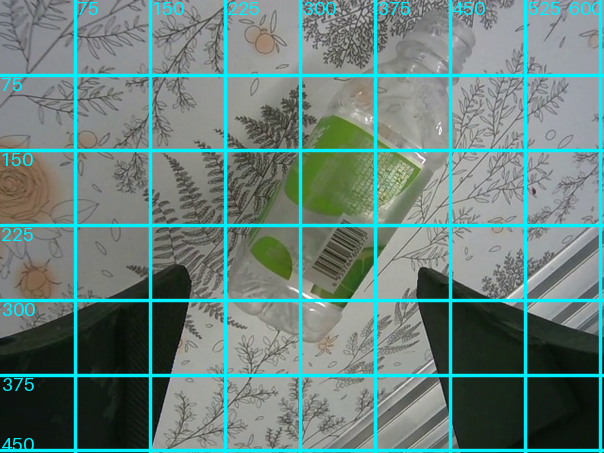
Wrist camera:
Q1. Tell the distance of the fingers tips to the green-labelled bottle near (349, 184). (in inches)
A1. 1.7 inches

